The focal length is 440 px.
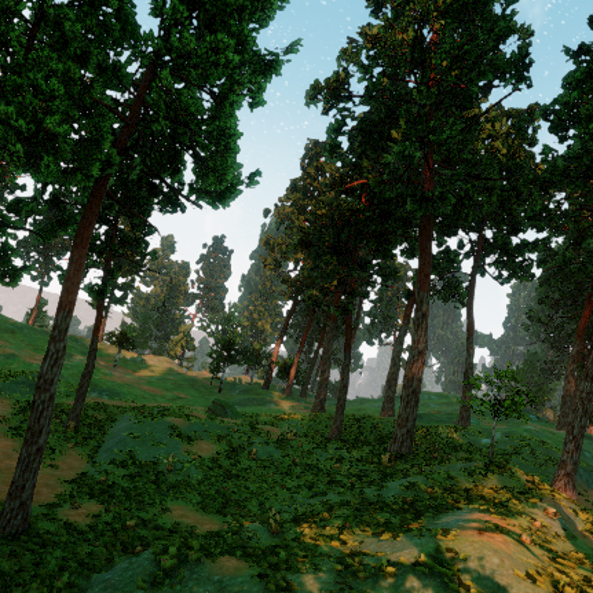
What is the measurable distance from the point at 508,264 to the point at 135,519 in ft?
130

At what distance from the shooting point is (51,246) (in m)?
63.7

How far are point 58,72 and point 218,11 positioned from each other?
730 centimetres

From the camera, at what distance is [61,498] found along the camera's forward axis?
16.9 meters

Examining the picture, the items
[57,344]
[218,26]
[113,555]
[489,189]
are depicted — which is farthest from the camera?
[489,189]

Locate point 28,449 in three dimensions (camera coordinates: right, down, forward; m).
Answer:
(-9.02, 5.14, 13.55)

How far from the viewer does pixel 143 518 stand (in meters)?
15.9

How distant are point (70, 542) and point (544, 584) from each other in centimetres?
1342

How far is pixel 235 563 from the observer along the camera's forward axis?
1160 cm

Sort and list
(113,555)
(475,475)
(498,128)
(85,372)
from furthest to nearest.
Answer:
1. (498,128)
2. (85,372)
3. (475,475)
4. (113,555)

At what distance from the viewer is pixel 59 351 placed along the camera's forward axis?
14.5 meters

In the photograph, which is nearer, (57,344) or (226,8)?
(57,344)

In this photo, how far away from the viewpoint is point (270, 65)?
18.9 m

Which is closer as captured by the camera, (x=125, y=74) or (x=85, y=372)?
(x=125, y=74)

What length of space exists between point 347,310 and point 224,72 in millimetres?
16617

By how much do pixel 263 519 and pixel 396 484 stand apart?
6.56m

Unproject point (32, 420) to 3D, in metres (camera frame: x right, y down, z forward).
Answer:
(-8.97, 4.22, 13.76)

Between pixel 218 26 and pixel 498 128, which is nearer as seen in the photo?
pixel 218 26

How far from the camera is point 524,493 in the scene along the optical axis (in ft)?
63.4

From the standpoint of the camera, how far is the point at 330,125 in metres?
37.7

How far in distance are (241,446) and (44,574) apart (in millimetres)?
15201

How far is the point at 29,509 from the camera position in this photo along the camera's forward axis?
1350 cm

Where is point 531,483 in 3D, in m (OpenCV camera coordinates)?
(10.53, 8.60, 20.91)
